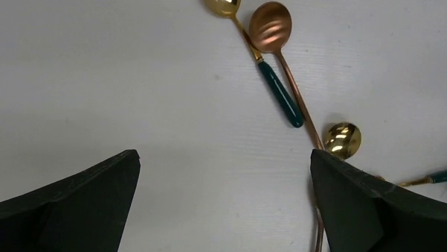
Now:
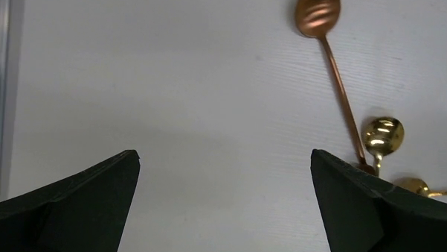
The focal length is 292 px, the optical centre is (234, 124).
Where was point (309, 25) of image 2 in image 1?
[264, 42]
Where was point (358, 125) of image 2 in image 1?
[319, 133]
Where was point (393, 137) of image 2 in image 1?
[351, 142]
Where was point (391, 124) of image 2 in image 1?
[347, 130]
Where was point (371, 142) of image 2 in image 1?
[331, 149]
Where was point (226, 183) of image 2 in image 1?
[198, 205]
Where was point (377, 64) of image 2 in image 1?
[330, 73]
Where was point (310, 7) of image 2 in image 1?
[264, 25]
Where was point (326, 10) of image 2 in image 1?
[279, 27]
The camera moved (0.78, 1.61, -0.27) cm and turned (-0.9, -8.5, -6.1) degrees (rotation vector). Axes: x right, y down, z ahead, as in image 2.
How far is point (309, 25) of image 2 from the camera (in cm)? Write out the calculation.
Match in image 1: (264, 42)
Lens distortion: small
With the camera's turn undone = (264, 42) rotated by (0.9, 8.5, 6.1) degrees = (318, 41)
Shift in y = 41 - 25 = 16 px
Pixels from centre = 41 - 124 = -83 px
Depth = (focal length * move down - pixels from centre * move ahead) / shift = (292 * 1.61 - (-83) * (-0.27)) / 16 = (470.12 - 22.41) / 16 = 447.71 / 16 = 28.0 cm
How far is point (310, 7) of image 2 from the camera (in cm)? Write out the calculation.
Match in image 1: (264, 25)
Lens distortion: small
With the camera's turn undone = (264, 25) rotated by (0.9, 8.5, 6.1) degrees = (320, 23)
Shift in y = 23 - 7 = 16 px
Pixels from centre = 23 - 124 = -101 px
Depth = (focal length * move down - pixels from centre * move ahead) / shift = (292 * 1.61 - (-101) * (-0.27)) / 16 = (470.12 - 27.27) / 16 = 442.85 / 16 = 27.7 cm
